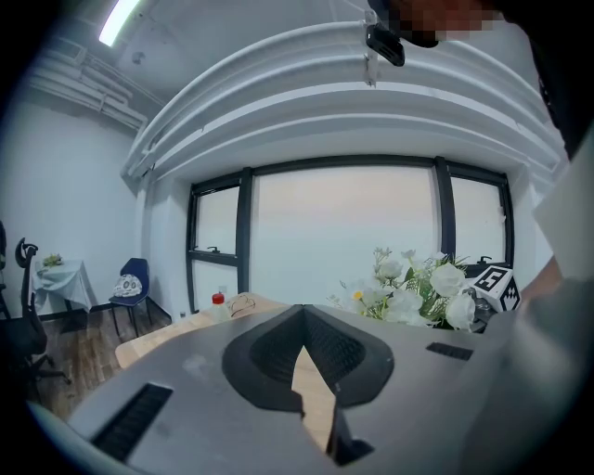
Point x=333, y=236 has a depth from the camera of 103 cm.
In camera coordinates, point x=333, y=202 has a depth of 104 cm.
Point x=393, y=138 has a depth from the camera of 69 cm.
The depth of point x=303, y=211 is 111 cm.
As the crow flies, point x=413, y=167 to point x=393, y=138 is 35 cm.
